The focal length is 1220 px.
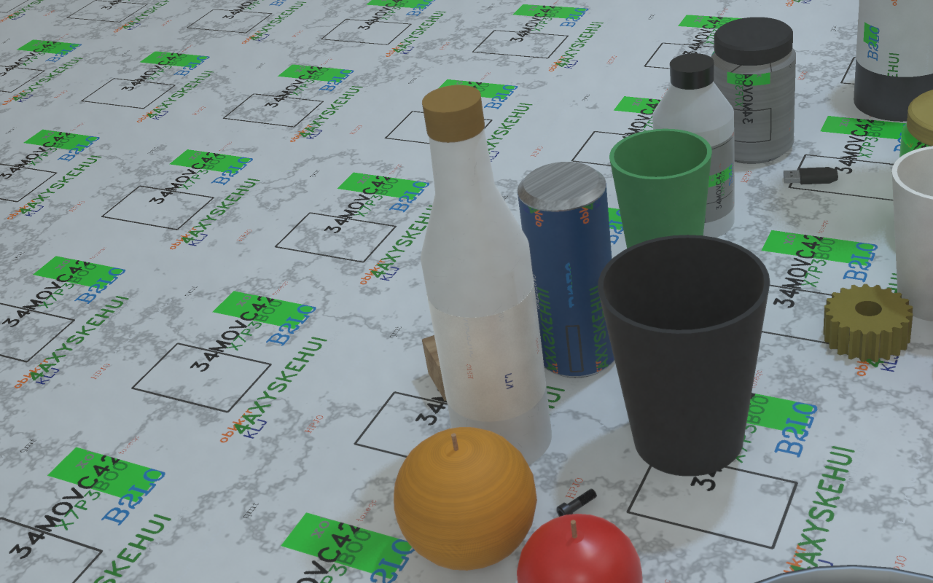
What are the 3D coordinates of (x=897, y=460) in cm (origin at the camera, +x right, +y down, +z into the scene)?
(24.3, 9.6, 68.7)

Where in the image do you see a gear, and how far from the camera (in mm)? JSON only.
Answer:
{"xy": [867, 323], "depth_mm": 755}

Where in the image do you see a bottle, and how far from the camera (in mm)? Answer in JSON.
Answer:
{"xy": [481, 284], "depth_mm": 644}

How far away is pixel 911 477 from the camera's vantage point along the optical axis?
676mm

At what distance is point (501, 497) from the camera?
24.62 inches

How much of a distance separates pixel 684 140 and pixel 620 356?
225 millimetres

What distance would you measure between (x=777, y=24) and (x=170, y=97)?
23.84 inches

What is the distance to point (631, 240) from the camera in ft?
2.728

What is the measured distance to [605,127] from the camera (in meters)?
1.051

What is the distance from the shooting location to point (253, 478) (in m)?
0.746

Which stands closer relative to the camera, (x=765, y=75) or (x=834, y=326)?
(x=834, y=326)

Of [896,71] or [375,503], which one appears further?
[896,71]

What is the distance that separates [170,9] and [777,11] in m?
0.692

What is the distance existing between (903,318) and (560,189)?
0.232 meters

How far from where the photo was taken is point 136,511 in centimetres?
73.5

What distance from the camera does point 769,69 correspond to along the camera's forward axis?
918 mm

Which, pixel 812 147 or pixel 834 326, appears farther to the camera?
pixel 812 147

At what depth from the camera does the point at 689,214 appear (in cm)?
80.6

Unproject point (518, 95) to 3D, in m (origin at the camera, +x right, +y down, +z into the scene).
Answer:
(0.048, -0.180, 1.121)
